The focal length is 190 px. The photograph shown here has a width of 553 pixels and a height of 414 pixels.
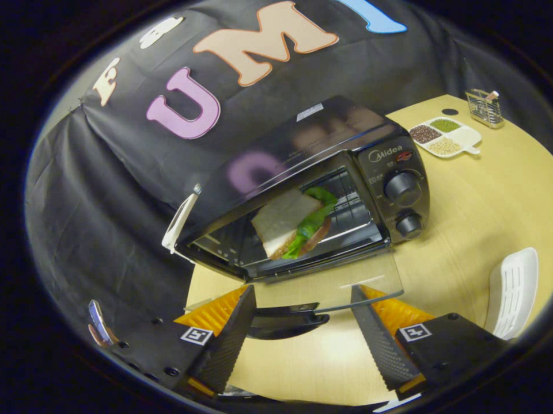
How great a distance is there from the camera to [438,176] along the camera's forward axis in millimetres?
251

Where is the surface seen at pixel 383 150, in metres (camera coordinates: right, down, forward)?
(0.078, -0.050, 0.120)

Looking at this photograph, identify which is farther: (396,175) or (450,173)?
(450,173)

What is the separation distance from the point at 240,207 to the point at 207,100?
22.55 inches

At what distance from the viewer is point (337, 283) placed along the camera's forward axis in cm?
25.6

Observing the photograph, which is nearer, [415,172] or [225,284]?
[415,172]

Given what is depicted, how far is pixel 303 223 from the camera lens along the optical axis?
22.7 centimetres

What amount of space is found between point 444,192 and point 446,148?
130 millimetres

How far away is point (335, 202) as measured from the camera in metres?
0.243

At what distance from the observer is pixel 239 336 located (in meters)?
0.088

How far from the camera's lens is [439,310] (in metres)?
0.128

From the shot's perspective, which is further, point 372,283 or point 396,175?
point 372,283

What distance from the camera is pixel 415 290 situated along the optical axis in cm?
17.1

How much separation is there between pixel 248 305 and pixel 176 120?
2.431 ft

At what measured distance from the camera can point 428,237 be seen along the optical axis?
206mm

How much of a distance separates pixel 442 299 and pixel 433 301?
1.3 cm

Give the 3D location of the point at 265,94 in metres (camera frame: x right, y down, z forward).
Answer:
(-0.051, -0.404, 0.493)
